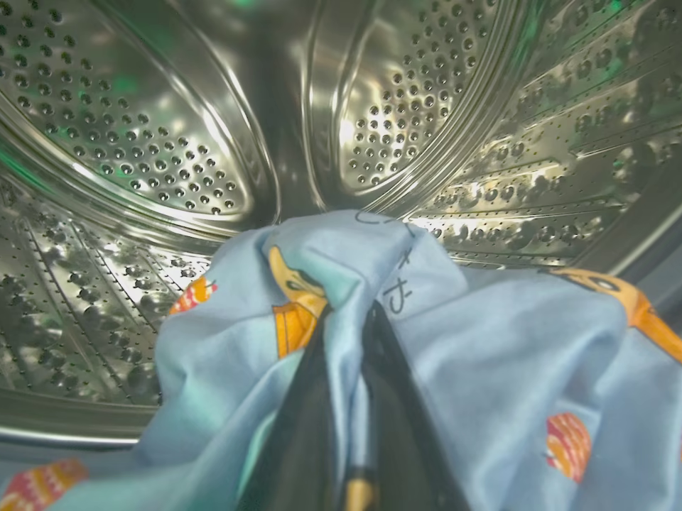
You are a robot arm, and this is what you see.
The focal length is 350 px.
How far into the scene is the spot at pixel x=405, y=187, counting from the camera?
Options: 0.24 m | 0.39 m
0.39 m
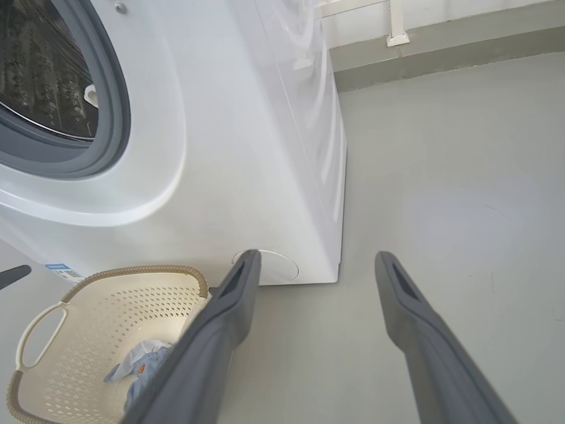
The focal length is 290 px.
How far into the scene is the spot at pixel x=241, y=209, counting from the camera?
Options: 0.68 m | 0.36 m
0.36 m
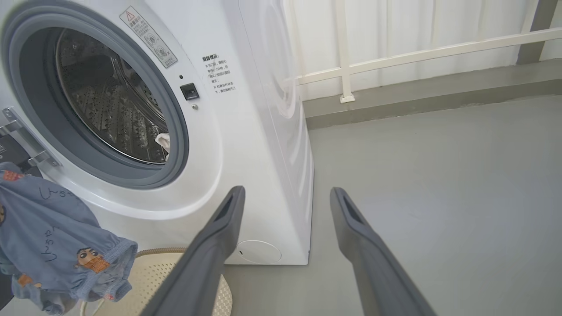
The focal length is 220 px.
How far into the scene is the spot at pixel x=225, y=127, counting from the camera?
Options: 0.21 m | 0.30 m | 0.15 m | 0.44 m
0.30 m
